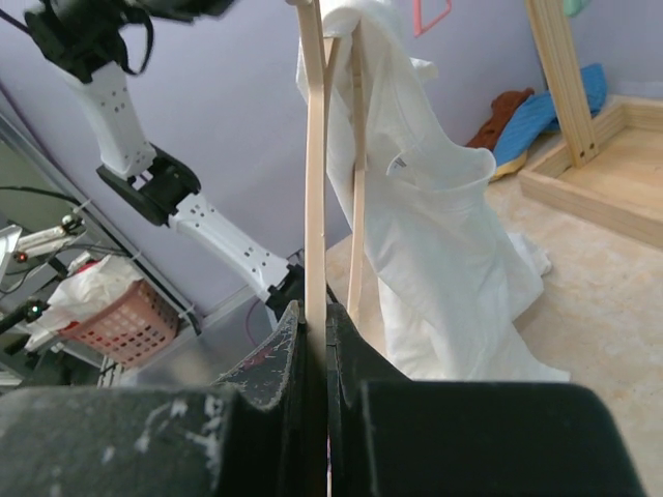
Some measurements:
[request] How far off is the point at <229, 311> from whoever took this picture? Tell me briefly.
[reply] Along the camera's viewing axis, the point at <229, 311> is 93.4 centimetres out.
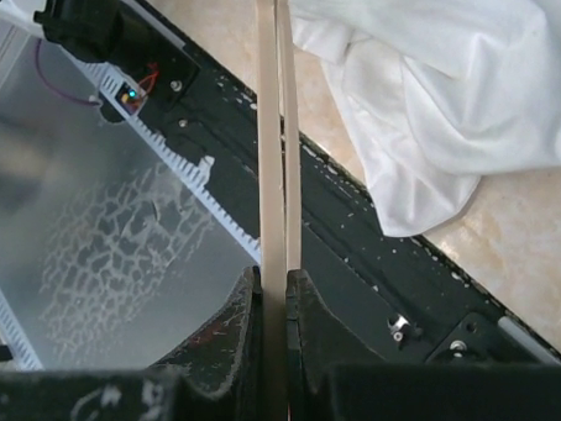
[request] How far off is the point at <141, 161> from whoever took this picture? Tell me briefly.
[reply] Along the camera's viewing axis, the point at <141, 161> is 62.8 centimetres out.
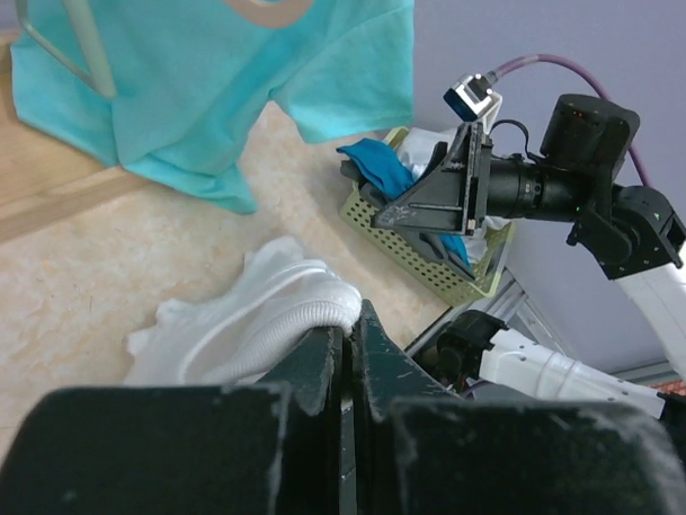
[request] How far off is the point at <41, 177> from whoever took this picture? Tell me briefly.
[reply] Along the camera's viewing axis, the point at <41, 177> is 54.9 centimetres out.
